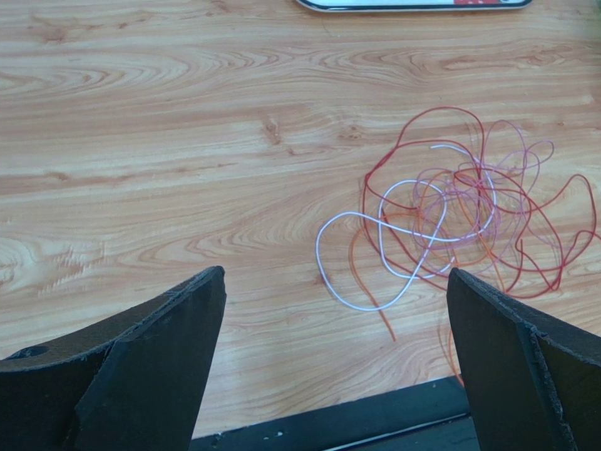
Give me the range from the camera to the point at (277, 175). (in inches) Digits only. 17.1
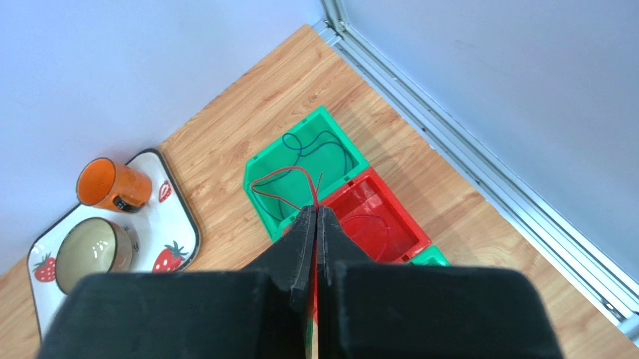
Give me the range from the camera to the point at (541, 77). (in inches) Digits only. 11.7
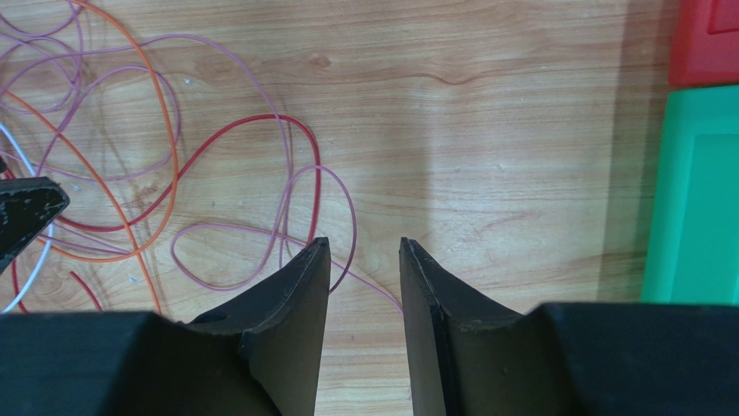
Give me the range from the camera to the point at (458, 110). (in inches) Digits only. 6.5
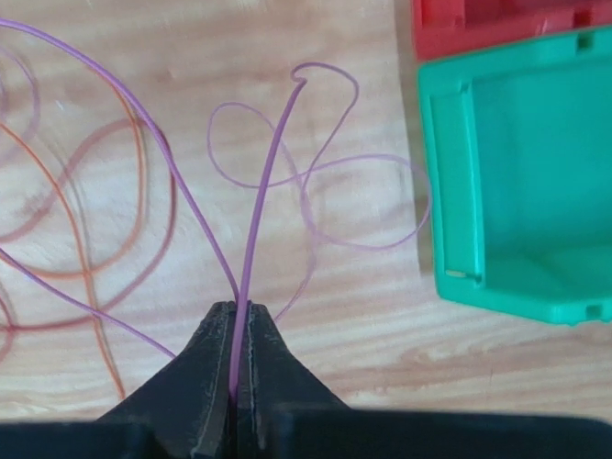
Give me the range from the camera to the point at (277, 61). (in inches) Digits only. 12.9
